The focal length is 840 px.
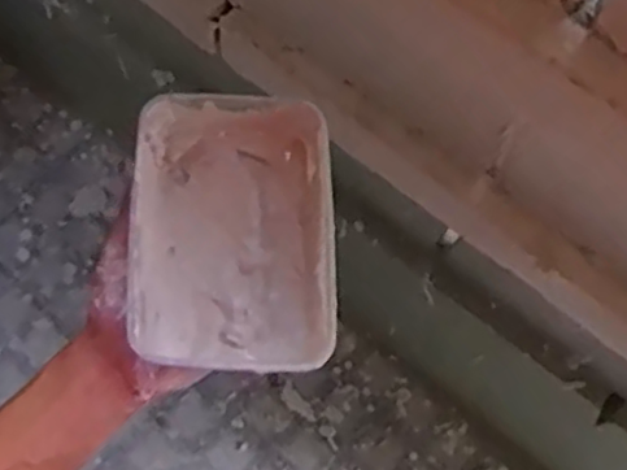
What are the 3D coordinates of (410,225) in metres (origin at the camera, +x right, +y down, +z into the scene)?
(0.126, -0.013, 1.092)

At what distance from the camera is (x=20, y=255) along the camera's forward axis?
1600 millimetres

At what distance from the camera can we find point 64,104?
1683 mm

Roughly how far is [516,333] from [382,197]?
0.839 feet

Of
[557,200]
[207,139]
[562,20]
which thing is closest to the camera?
[207,139]

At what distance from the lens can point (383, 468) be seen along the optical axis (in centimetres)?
155.1

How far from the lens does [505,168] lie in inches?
32.77

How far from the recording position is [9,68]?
165.9 cm

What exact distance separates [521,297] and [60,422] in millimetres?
728

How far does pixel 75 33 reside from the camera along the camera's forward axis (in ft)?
5.413

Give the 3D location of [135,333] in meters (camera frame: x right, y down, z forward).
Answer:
(-0.096, 0.053, 0.451)

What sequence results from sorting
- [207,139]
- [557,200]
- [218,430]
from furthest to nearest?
[218,430] → [557,200] → [207,139]

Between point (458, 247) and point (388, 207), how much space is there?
0.344 feet

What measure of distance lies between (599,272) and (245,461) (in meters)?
0.886

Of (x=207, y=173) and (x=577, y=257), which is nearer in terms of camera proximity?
(x=207, y=173)

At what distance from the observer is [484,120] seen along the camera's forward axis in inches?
30.81

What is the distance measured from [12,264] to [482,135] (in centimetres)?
109.0

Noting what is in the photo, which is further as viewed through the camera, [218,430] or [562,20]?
[218,430]

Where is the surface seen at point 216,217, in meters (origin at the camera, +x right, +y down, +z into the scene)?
(-0.061, -0.011, 0.523)

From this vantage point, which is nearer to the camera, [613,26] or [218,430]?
[613,26]

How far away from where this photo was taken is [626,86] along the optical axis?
0.569 meters

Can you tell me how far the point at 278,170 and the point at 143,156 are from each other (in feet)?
0.292

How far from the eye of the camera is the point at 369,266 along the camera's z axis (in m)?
1.639
